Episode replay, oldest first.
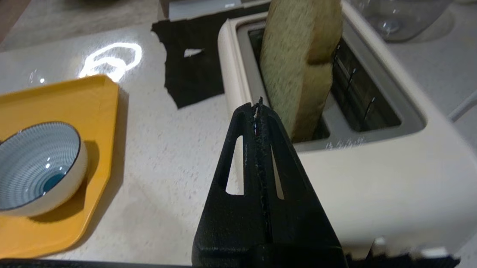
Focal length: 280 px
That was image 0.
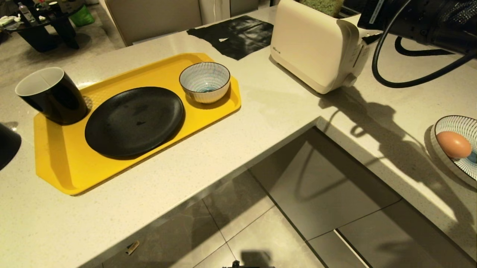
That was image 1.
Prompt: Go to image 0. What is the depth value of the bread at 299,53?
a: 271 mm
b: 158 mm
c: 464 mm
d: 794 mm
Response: b

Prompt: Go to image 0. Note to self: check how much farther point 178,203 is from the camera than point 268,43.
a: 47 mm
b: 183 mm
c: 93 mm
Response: c

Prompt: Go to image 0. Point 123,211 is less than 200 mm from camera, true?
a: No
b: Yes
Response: a

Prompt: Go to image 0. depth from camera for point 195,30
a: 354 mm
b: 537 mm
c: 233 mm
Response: b

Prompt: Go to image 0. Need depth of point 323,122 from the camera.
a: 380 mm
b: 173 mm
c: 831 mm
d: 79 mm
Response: b

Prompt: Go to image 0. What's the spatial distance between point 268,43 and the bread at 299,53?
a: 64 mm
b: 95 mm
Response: a

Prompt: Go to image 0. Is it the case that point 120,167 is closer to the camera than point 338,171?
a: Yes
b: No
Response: b

